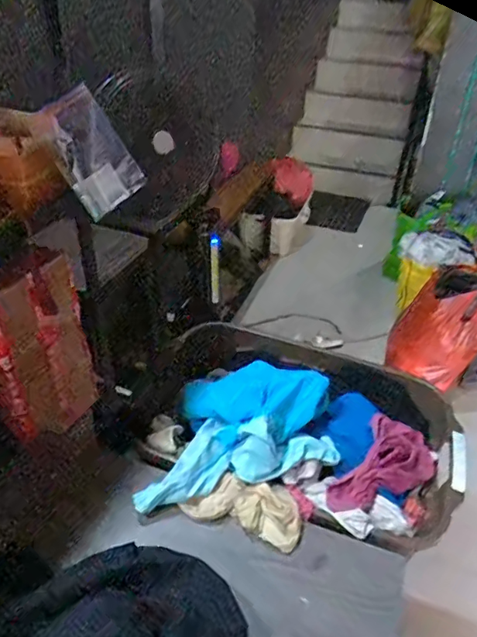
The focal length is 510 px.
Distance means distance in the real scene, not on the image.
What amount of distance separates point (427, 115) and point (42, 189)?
6.653 ft

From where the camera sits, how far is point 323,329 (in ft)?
7.400

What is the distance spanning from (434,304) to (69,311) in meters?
1.312

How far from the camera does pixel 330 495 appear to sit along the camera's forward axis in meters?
0.779

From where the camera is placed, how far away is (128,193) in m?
0.884

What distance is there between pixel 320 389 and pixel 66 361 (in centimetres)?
50.3

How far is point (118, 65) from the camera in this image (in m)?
0.834

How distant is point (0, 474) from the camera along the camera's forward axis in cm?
94.3

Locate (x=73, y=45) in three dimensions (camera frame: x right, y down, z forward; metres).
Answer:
(-0.258, -0.427, 0.796)

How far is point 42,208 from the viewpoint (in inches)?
34.98

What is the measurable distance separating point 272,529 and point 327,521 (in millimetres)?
85

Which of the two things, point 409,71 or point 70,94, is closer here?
point 70,94

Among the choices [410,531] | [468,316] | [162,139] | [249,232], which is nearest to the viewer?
[410,531]

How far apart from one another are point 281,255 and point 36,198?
2.094m

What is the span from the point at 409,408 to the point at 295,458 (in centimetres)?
33.5

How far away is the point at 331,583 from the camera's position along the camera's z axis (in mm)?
663

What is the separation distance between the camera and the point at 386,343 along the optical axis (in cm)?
226.6

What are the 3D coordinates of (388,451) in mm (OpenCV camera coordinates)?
(248, 220, 840)

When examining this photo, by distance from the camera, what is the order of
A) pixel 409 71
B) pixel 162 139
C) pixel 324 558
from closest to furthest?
pixel 324 558, pixel 162 139, pixel 409 71

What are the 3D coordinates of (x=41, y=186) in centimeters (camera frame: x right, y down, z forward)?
(-33.6, -22.5, 86.8)

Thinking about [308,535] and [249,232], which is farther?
[249,232]

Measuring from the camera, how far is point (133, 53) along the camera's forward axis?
82.5 cm
